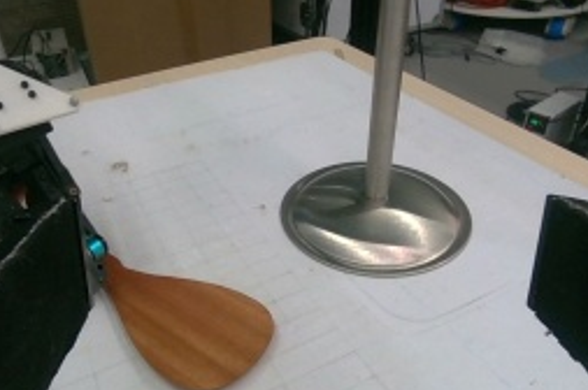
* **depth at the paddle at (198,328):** 30.2 cm
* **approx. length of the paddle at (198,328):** 9.2 cm
